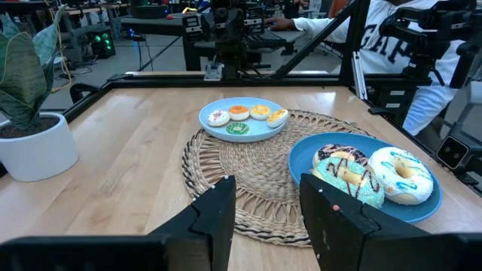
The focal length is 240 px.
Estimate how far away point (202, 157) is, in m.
0.422
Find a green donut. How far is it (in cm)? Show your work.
Pixel: (236, 128)
Edges: (226, 128), (248, 128)
Span in the image = 248 - 226 = 22 px
True span: about 4.3 cm
Distance = focal length * true span / span in the image = 240 * 4.3 / 22 = 46.9 cm
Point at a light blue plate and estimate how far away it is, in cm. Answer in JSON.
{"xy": [261, 132], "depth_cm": 48.7}
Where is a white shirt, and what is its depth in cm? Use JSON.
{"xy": [385, 59], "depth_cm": 87.4}
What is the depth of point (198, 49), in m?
1.018
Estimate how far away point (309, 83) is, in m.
0.769
